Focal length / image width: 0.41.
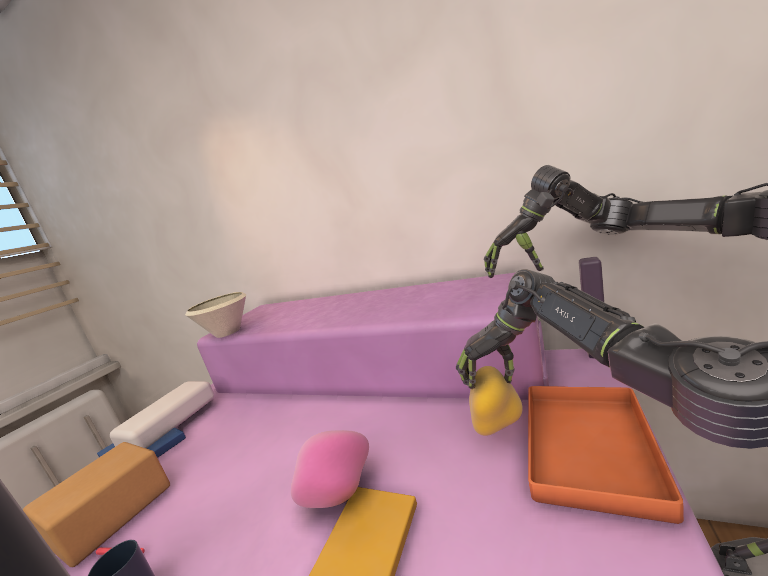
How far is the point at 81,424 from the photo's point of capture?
6.576ft

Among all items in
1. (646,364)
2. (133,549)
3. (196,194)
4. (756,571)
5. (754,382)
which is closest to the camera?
(754,382)

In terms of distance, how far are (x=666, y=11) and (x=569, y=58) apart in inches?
8.52

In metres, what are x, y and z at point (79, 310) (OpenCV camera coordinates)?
(-2.130, 0.157, 2.318)

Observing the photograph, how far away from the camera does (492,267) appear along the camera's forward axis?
2.814 ft

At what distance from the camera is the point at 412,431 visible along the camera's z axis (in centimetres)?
86.4

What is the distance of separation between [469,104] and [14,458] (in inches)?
108.20

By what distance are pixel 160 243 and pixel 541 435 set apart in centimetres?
195.7

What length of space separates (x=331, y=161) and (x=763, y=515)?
1968mm

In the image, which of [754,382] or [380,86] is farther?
[380,86]

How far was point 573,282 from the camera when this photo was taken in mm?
1107

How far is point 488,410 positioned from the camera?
2.141 ft

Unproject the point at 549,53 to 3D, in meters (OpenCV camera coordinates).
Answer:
(0.466, -0.660, 0.933)

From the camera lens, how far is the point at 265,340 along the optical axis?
1.162 m

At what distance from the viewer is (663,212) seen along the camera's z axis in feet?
2.635

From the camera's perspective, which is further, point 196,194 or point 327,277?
point 196,194

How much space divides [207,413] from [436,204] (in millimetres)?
1133

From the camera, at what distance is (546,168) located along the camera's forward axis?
2.492 ft

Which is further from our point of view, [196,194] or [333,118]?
[196,194]

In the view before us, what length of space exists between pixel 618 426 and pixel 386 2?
1.329m

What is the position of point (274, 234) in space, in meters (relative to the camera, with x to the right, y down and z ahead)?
(-0.492, -0.240, 1.489)

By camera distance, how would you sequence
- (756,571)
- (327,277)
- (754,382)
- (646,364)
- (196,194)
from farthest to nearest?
(196,194) > (327,277) > (756,571) > (646,364) > (754,382)

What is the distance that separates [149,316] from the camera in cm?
204.1
